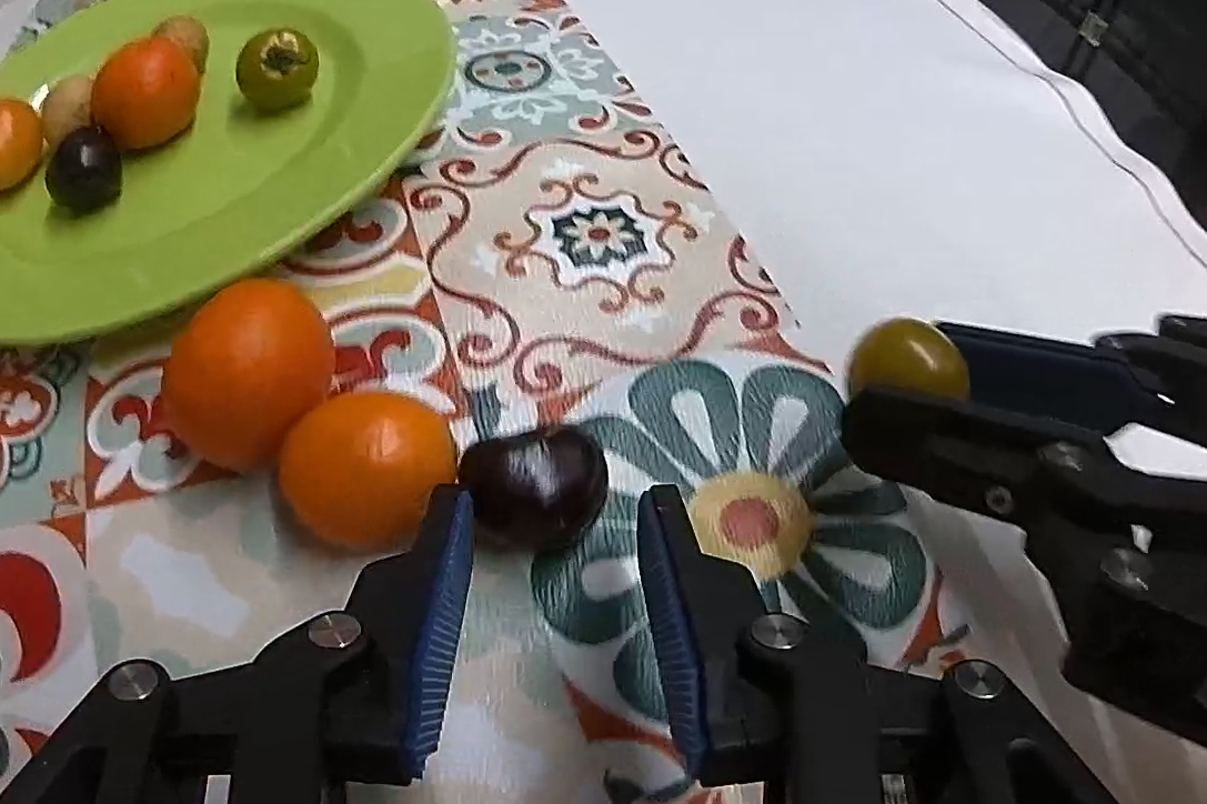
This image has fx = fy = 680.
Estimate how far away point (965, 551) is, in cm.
14.0
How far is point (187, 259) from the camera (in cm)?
15.7
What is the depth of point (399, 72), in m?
0.209
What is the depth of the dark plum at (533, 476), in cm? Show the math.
Physical size ≈ 2.5 cm
Edges: (524, 432), (549, 553)
Size in the image = sqrt((549 - 524)^2 + (553 - 432)^2) = 124 px
Depth = focal length * physical size / size in the image = 680 * 2.5 / 124 = 13.7 cm
